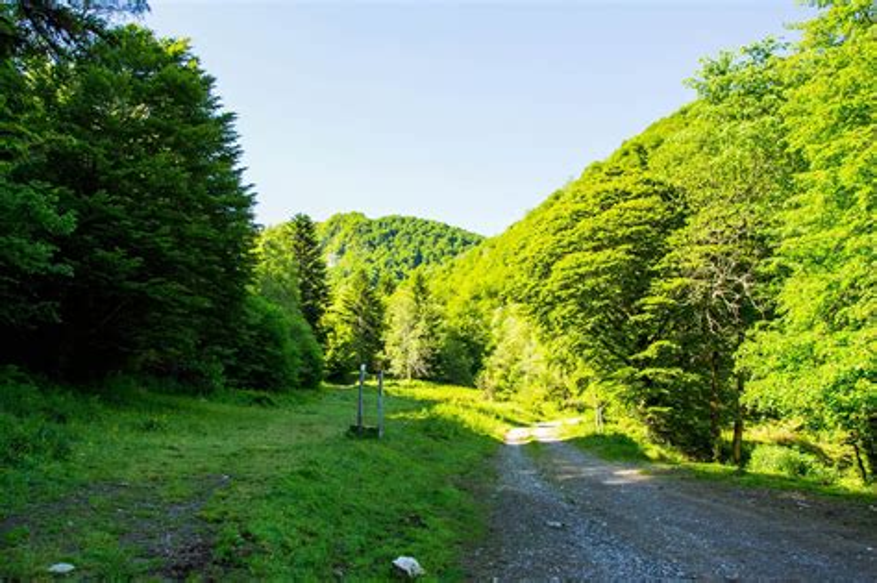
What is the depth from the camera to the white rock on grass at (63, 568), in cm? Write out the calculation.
Edge pixels: (47, 568), (76, 568)
Physical size parallel to the image plane ≈ 29.5 cm
Size in pixels = 76 - 47 = 29 px
Focal length ≈ 520 px
Depth = focal length · physical size / size in pixels = 520 · 29.5 / 29 = 529.0 cm
